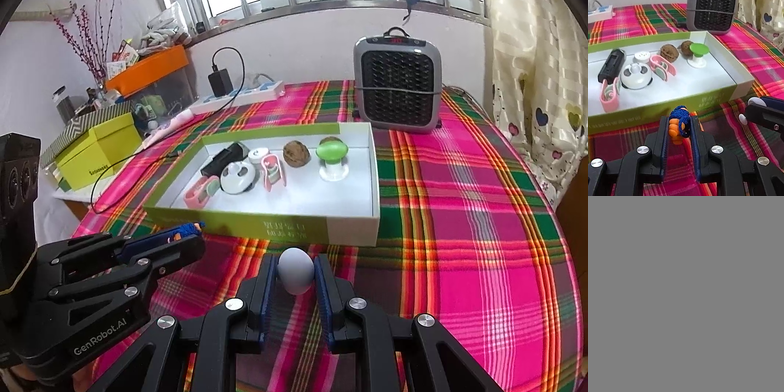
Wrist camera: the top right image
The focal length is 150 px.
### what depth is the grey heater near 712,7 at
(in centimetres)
28.3cm

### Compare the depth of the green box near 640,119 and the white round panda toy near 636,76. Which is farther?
The white round panda toy

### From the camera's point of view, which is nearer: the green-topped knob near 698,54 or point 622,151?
Point 622,151

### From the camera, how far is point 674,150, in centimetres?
15.8cm

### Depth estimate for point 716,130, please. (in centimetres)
18.0cm

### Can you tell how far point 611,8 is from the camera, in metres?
0.350m

